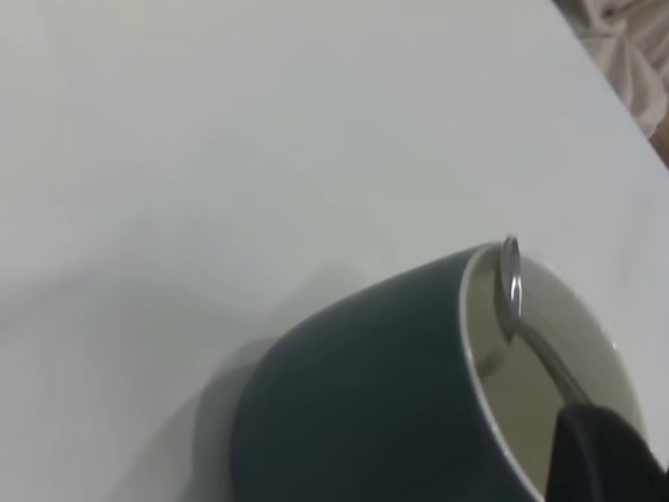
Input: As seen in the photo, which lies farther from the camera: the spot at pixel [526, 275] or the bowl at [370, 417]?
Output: Probably the spot at pixel [526, 275].
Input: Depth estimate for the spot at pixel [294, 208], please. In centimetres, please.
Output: It's 30.8 cm away.
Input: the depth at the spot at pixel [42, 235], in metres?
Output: Around 0.224 m.
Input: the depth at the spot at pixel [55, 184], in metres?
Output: Its depth is about 0.236 m.
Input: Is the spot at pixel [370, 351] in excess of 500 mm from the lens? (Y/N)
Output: N
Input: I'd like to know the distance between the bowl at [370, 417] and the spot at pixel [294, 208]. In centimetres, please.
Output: I get 13.5 cm.
